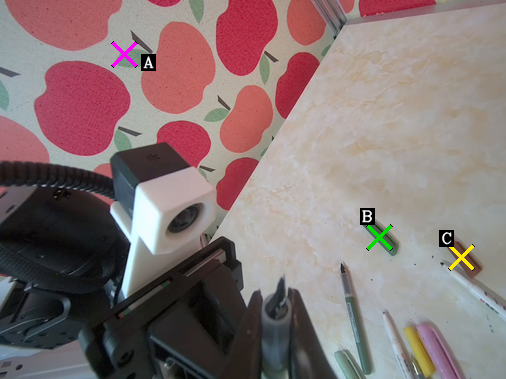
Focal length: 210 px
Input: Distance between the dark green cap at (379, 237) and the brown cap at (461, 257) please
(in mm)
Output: about 88 mm
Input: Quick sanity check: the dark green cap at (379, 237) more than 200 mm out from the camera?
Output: yes
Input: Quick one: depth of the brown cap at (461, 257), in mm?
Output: about 214 mm
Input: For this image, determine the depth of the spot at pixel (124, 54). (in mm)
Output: about 453 mm
